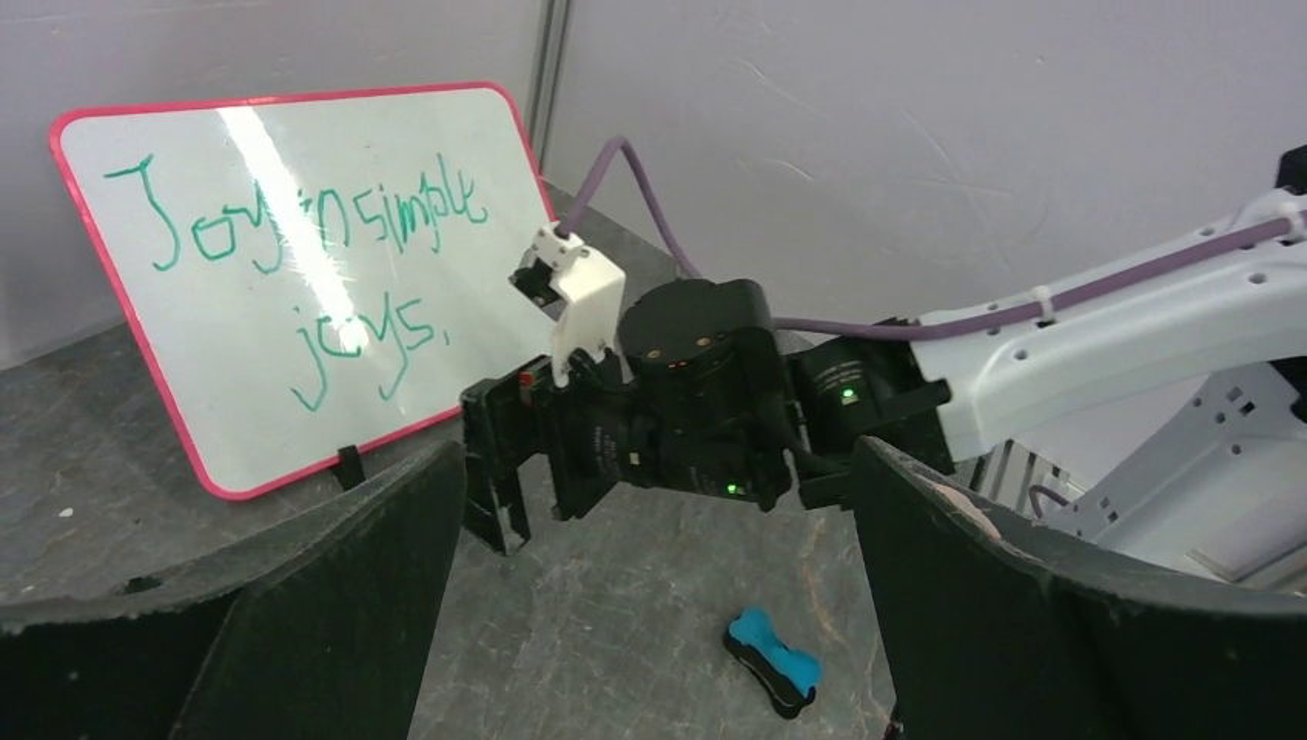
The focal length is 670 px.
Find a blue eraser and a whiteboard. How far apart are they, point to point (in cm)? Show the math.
Blue eraser: at (782, 666), depth ~ 49.0 cm
Whiteboard: at (315, 222), depth ~ 51.5 cm
Gap across the image ~ 49.0 cm
Depth gap = 51.5 - 49.0 = 2.5 cm
Straight-line distance = sqrt(gap across the image**2 + depth gap**2) = sqrt(49.0**2 + 2.5**2) = 49.1 cm
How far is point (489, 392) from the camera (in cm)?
33.9
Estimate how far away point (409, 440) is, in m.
0.564
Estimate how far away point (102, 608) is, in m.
0.064
